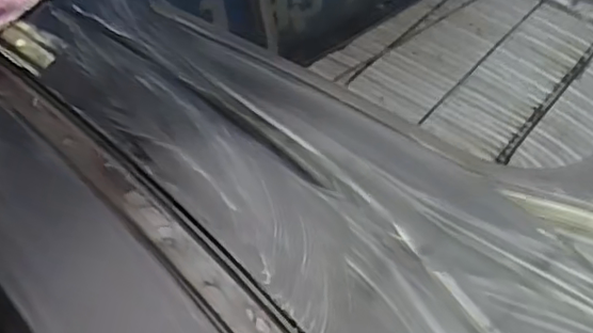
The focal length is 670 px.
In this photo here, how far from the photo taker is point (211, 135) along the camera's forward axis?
470 millimetres

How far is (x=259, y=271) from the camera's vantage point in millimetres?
398

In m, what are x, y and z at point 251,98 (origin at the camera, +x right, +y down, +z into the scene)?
(-0.035, -0.052, 0.510)

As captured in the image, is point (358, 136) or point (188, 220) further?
point (358, 136)

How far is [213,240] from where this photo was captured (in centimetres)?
41.8

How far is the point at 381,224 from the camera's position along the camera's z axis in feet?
1.344

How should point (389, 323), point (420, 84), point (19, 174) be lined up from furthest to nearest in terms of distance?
point (420, 84) → point (19, 174) → point (389, 323)

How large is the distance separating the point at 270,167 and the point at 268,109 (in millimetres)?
65

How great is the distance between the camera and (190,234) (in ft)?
1.405

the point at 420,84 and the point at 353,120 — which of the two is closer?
the point at 353,120

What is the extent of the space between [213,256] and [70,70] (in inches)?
9.48

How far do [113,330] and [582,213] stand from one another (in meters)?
0.285

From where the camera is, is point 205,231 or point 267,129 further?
point 267,129

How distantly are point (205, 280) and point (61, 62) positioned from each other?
0.266 metres

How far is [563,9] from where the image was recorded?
1670mm

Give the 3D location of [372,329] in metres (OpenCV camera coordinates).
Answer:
(0.040, 0.086, 0.367)

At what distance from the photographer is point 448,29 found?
1.797 m

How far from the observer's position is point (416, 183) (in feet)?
1.424

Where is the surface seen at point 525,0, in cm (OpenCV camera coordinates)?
(57.5, -41.9, 168.6)

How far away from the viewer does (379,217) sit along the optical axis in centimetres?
41.4

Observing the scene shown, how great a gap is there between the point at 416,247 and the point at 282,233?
0.080m

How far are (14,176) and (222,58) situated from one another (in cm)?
18.9

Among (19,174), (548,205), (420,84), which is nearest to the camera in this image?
(548,205)
